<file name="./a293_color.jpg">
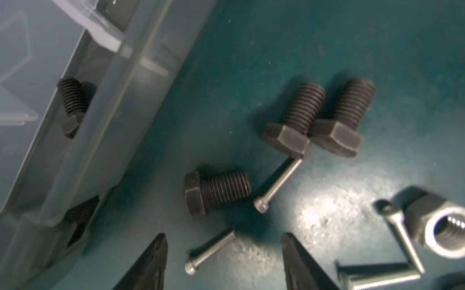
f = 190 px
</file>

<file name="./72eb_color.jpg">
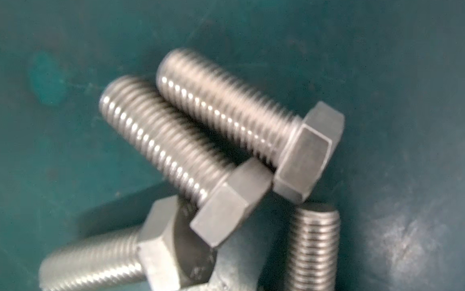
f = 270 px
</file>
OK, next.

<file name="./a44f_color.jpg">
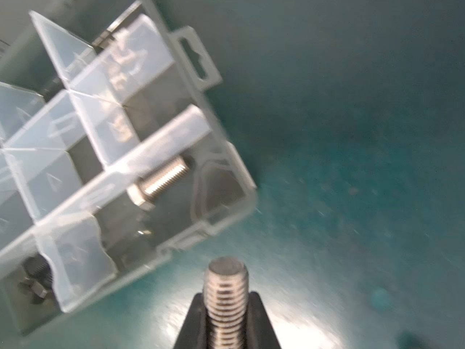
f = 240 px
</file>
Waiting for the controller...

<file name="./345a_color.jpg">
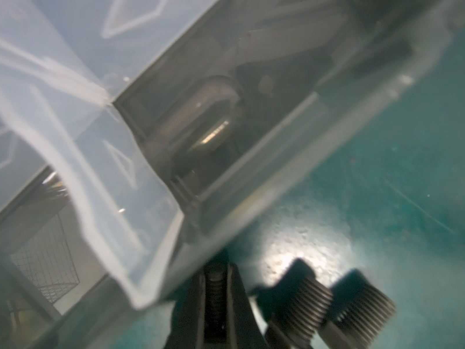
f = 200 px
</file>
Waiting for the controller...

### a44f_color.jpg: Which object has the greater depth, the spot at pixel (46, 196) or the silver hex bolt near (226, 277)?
That would be the spot at pixel (46, 196).

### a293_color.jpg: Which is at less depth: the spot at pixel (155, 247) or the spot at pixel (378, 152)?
The spot at pixel (155, 247) is closer.

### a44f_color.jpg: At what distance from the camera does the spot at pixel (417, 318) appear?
Roughly 6.9 inches.

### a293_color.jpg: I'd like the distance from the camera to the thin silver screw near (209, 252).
I'd say 4.5 inches.

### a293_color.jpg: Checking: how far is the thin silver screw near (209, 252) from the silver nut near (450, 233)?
About 4.9 inches.

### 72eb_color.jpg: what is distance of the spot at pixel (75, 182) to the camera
Depth: 4.3 inches.

